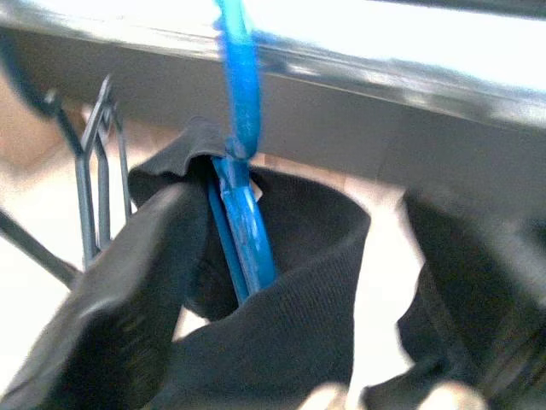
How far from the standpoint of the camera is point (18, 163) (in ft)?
2.705

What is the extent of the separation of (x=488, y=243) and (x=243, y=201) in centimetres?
7.3

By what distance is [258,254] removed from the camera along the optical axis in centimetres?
11.2

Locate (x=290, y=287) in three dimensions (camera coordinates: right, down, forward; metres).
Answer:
(0.005, 0.023, 0.093)

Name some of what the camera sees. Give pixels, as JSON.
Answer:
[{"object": "blue hanger", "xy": [242, 205]}]

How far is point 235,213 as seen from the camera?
0.117m

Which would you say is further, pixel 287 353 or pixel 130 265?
pixel 287 353

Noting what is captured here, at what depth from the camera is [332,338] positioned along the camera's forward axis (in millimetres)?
96

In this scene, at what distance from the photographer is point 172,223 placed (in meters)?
0.075

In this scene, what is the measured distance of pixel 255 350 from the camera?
8.8 centimetres

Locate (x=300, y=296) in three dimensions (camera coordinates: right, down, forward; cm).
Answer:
(0.8, 2.6, 9.3)

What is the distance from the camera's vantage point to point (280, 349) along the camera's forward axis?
90mm

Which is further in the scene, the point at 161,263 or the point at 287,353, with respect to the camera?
the point at 287,353

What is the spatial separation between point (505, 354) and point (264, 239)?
70 mm

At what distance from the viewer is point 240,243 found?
115 mm

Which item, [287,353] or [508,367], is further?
[287,353]

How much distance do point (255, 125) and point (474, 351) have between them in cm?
6.9
